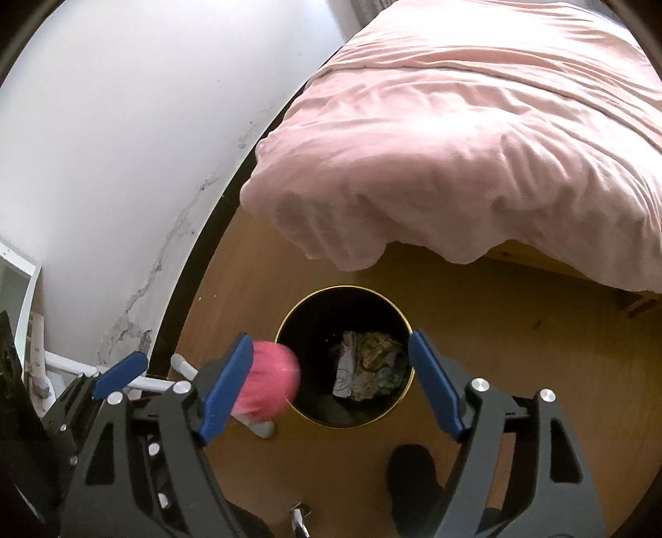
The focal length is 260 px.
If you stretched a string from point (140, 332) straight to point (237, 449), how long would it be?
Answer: ~540 millimetres
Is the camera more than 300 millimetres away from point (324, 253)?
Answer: yes
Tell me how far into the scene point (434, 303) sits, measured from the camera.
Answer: ~589 millimetres
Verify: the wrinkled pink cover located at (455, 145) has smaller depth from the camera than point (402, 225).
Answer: yes
